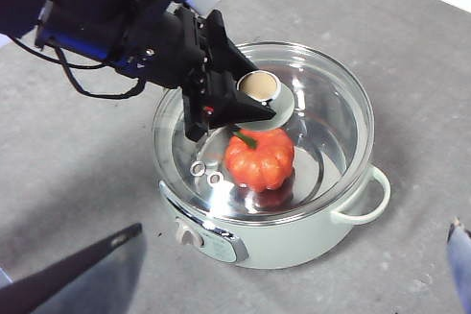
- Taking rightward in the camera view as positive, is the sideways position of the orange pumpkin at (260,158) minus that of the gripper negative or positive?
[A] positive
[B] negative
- [B] negative
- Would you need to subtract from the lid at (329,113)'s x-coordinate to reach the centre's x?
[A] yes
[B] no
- [A] yes
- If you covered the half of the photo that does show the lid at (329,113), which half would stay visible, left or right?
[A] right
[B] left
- [B] left
